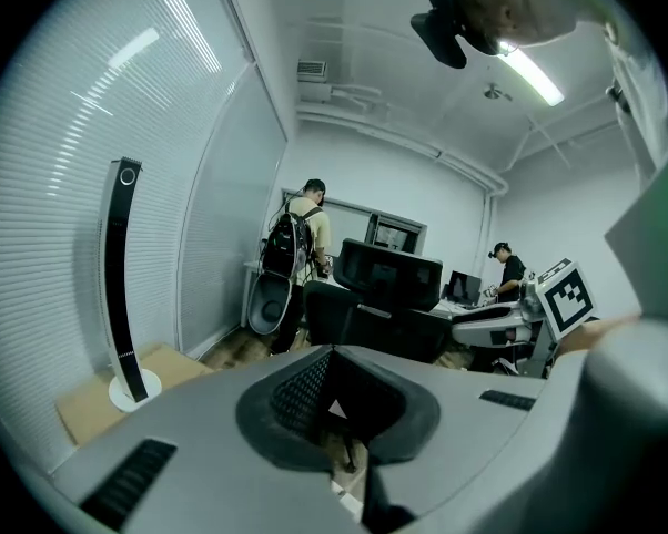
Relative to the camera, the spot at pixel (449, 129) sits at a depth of 184 centimeters.
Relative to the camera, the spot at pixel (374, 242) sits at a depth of 244 centimeters.
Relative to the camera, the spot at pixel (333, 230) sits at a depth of 237 centimeters.
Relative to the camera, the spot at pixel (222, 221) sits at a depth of 117 centimeters.
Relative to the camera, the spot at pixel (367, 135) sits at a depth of 207 centimeters.
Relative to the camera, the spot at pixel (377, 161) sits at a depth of 214 centimeters.
